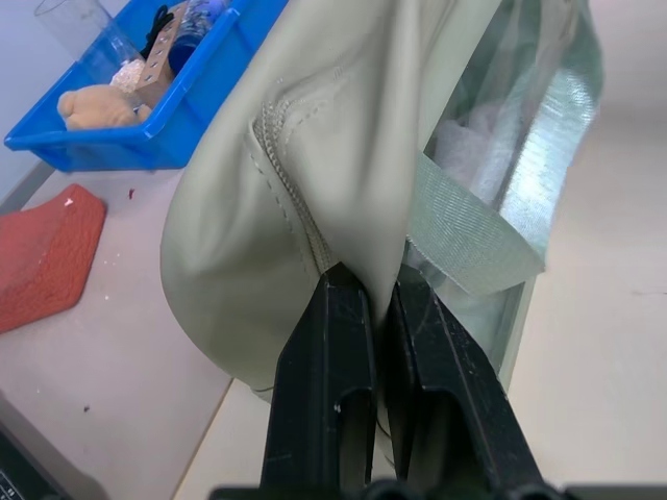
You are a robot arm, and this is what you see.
[request] I'd like the distance from the camera to the point at (208, 265).
[reply] Approximately 9.4 centimetres.
[request] When you look at this picture and think about how far things are from the camera, which would you say is nearer, the point at (627, 338) or the point at (164, 66)?
[reply] The point at (627, 338).
[request] Say how much deeper the point at (167, 48) sits than the point at (33, 234).
[reply] Approximately 12.1 centimetres.
[request] What's the depth of the point at (303, 114) in this frame?
[reply] Approximately 9.3 centimetres.
[request] What's the 3D distance the point at (164, 66) to the point at (627, 338)?
[reply] Approximately 50.3 centimetres.
[request] From where this photo was taken, how far away is the point at (579, 303)?
[reply] Approximately 20.2 centimetres.
[request] how far between the point at (208, 265) and the point at (33, 234)
[reply] Approximately 37.1 centimetres.
